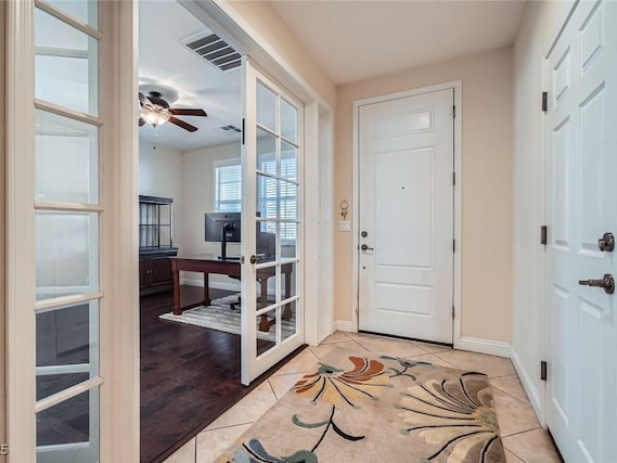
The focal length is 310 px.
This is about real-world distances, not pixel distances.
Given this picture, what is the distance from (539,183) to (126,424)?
8.14 ft

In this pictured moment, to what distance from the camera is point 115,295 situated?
3.91 feet

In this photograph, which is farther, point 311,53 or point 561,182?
point 311,53

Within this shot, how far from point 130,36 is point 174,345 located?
2.62 m

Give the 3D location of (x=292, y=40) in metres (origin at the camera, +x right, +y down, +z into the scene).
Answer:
(-0.14, -1.55, 2.52)

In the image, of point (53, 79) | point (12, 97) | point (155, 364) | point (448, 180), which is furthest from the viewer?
point (448, 180)

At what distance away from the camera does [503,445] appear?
64.7 inches

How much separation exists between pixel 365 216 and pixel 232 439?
2.31 m

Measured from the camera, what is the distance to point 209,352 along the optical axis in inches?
109

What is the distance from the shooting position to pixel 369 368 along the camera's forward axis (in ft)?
8.19

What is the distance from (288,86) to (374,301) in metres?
2.23

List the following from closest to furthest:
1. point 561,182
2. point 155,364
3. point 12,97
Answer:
1. point 12,97
2. point 561,182
3. point 155,364

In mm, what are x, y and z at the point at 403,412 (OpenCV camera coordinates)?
(566, 1082, 1889)

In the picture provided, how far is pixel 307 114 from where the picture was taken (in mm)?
2985

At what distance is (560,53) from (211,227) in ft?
12.0

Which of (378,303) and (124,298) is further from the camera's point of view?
(378,303)

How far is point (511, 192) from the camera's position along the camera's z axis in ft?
9.03

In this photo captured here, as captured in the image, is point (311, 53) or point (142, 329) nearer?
point (311, 53)

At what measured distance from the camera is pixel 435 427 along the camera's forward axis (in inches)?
68.9

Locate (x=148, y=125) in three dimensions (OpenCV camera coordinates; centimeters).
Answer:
(-249, -165, 471)

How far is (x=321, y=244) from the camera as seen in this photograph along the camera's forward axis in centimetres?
325

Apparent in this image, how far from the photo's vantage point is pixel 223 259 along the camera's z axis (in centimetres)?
384

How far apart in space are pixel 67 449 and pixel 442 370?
2380mm
